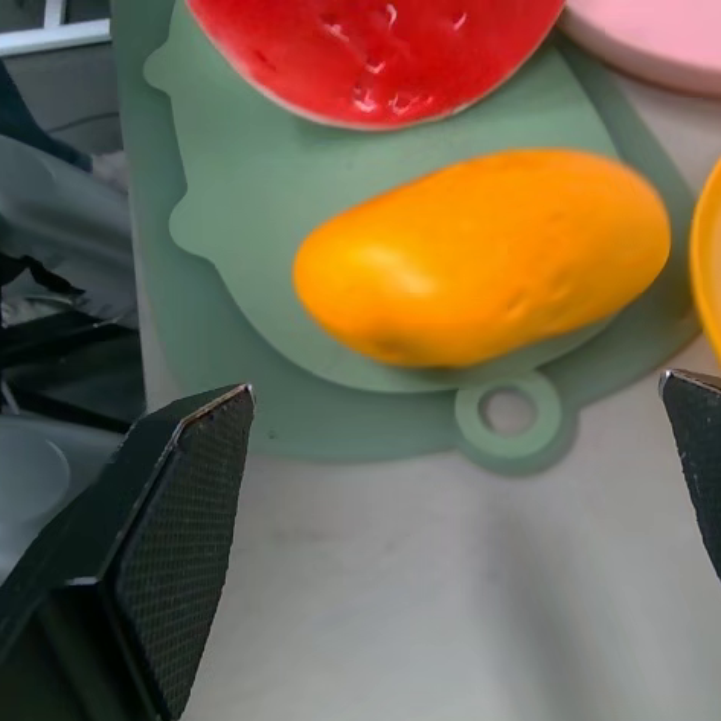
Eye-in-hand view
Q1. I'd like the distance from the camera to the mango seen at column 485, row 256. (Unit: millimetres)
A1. About 156 mm from the camera.

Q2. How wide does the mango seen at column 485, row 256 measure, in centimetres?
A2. Probably around 5.7 cm.

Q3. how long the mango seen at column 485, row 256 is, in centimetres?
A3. Estimated 10.8 cm.

